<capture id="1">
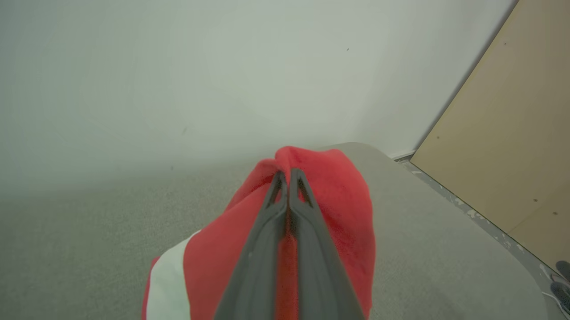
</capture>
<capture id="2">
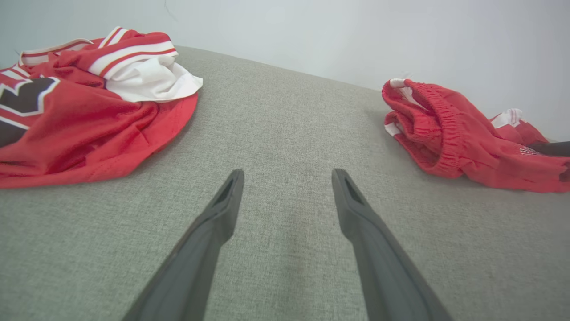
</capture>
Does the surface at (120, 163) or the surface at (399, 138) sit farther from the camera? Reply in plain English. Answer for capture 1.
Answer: Depth comparison of the surface at (120, 163) and the surface at (399, 138): the farther is the surface at (399, 138).
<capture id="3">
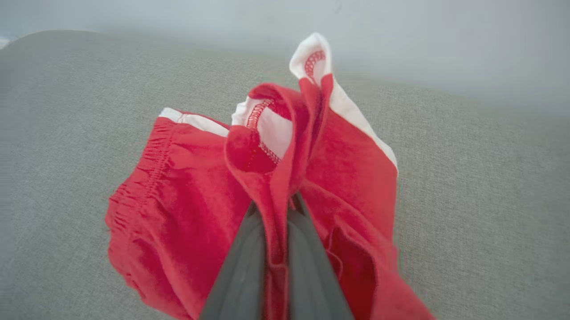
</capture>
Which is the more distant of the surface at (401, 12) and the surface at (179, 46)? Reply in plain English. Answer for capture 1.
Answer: Between the surface at (179, 46) and the surface at (401, 12), the one that lies farther from the camera is the surface at (401, 12).
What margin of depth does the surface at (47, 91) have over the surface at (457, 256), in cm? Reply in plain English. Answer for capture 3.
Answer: Seen from the camera, the surface at (47, 91) lies further off than the surface at (457, 256) by about 11.4 cm.
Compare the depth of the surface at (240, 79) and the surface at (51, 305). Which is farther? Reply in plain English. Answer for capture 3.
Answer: As for the surface at (240, 79) and the surface at (51, 305), the farther away is the surface at (240, 79).
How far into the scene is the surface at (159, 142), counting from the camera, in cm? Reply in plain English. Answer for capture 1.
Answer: The estimated depth of the surface at (159, 142) from the camera is 42.3 cm.
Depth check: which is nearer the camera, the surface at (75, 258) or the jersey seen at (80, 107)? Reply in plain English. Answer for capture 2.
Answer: In the depth comparison of the surface at (75, 258) and the jersey seen at (80, 107), the closer one is the surface at (75, 258).
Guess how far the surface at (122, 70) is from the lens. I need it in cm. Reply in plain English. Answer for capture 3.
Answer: From where the picture was taken, the surface at (122, 70) is about 27.2 cm away.
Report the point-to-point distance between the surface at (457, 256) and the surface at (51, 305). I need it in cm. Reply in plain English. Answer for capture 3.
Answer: The surface at (51, 305) lies at a distance from the surface at (457, 256) of about 31.0 cm.
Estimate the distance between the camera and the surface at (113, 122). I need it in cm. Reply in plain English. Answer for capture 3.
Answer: The surface at (113, 122) lies at roughly 22.6 cm from the camera.
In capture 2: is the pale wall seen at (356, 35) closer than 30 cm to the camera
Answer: No
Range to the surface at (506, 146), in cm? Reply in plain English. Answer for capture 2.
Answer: The distance between the lens and the surface at (506, 146) is 21.5 cm.
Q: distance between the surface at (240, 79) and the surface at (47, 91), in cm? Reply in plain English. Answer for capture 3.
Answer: A string stretched from the surface at (240, 79) to the surface at (47, 91) would measure 26.0 cm.
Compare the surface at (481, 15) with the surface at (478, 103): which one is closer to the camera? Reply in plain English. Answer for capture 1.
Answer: Of the surface at (481, 15) and the surface at (478, 103), nearest the camera position is the surface at (481, 15).
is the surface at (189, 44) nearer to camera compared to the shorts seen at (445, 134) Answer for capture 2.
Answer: No
